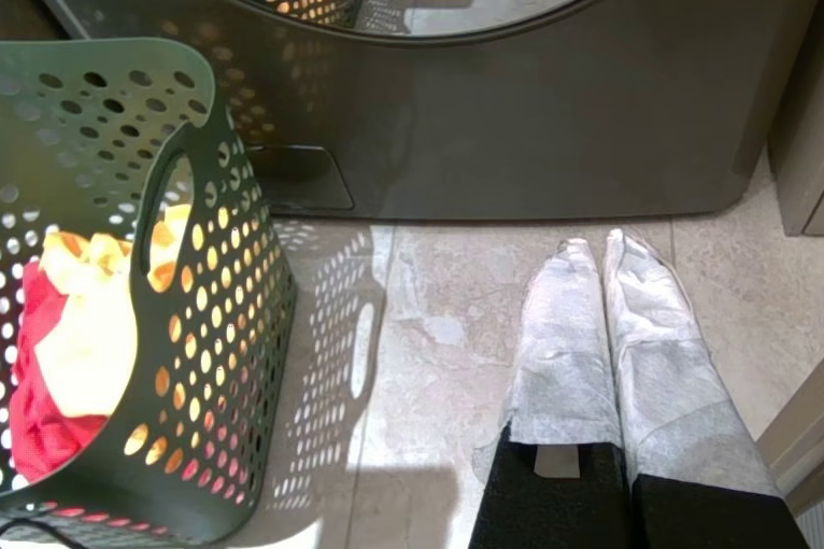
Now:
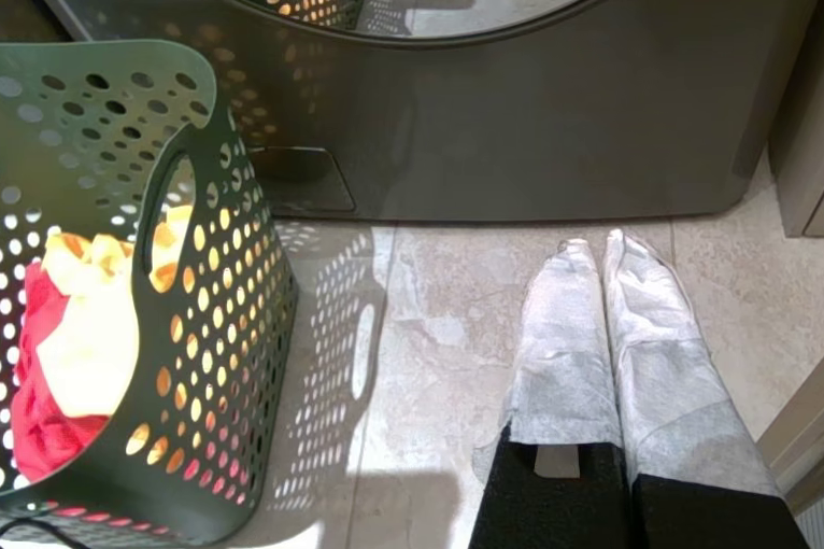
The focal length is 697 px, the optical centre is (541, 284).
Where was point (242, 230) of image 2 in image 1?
[241, 229]
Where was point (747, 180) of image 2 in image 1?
[746, 179]
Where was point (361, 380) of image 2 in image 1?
[361, 379]
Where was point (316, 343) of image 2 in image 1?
[315, 342]
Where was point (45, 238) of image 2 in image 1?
[43, 237]
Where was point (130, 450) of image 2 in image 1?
[129, 450]
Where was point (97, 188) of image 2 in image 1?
[95, 187]
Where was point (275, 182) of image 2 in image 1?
[274, 181]
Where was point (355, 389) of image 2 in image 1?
[354, 388]
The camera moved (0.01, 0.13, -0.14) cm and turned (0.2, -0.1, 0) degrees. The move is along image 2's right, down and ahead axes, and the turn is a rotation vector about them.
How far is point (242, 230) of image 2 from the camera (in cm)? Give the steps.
Match in image 1: (241, 229)
Lens distortion: small
Without the rotation = (241, 229) rotated by (-0.2, 0.1, 0) degrees = (243, 231)
Disparity in x = 243 − 242 = 1 px, too small to triangulate
Estimated depth ≈ 61.9 cm
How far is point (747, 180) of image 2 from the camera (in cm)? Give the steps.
Match in image 1: (746, 179)
Lens distortion: small
Without the rotation = (746, 179) rotated by (-0.2, 0.1, 0) degrees = (747, 181)
Disparity in y = 181 − 180 = 1 px, too small to triangulate
Estimated depth ≈ 80.3 cm
